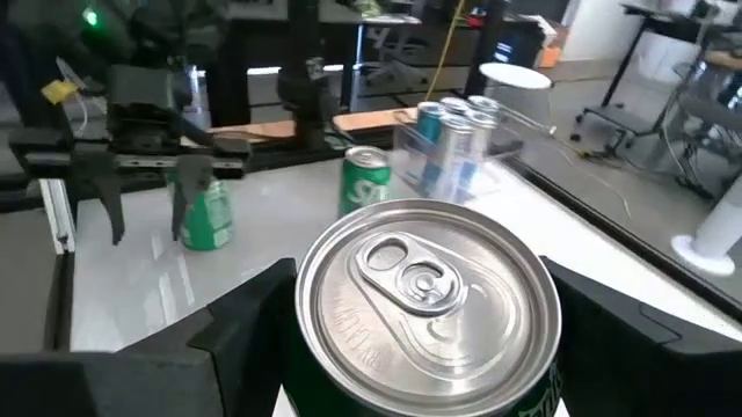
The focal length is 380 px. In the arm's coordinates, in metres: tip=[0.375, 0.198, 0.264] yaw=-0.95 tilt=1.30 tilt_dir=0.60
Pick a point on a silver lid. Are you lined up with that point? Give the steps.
Silver lid: at (429, 313)
Where the gripper would land if it went straight down: (414, 273)
Offset right in the image ≈ 0.001 m
Offset up in the image ≈ -0.021 m
Image right, in the arm's axes = (cos(yaw), sin(yaw)) = (cos(-0.95), sin(-0.95)) = (0.582, -0.813)
Image up, in the arm's axes = (-sin(yaw), cos(yaw)) = (0.813, 0.582)
Move = offset right * image right + offset up * image up = 0.001 * (0.582, -0.813) + (-0.021) * (0.813, 0.582) = (-0.016, -0.013) m
Target = tip + move = (0.375, 0.198) + (-0.016, -0.013) = (0.359, 0.185) m
Distance to move = sqrt((-0.016)^2 + (-0.013)^2) = 0.021 m
Lined up (within 0.02 m)? 0.021 >= 0.02, so no
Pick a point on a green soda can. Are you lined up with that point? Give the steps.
Green soda can: at (366, 169)
Where the gripper would land if it went straight down: (414, 273)
Offset right in the image ≈ -0.011 m
Offset up in the image ≈ 0.328 m
Image right, in the arm's axes = (cos(yaw), sin(yaw)) = (cos(-0.95), sin(-0.95)) = (0.582, -0.813)
Image up, in the arm's axes = (-sin(yaw), cos(yaw)) = (0.813, 0.582)
Move = offset right * image right + offset up * image up = -0.011 * (0.582, -0.813) + 0.328 * (0.813, 0.582) = (0.260, 0.200) m
Target = tip + move = (0.375, 0.198) + (0.260, 0.200) = (0.635, 0.398) m
Distance to move = sqrt(0.260^2 + 0.200^2) = 0.328 m
Lined up (within 0.02 m)? 0.328 >= 0.02, so no
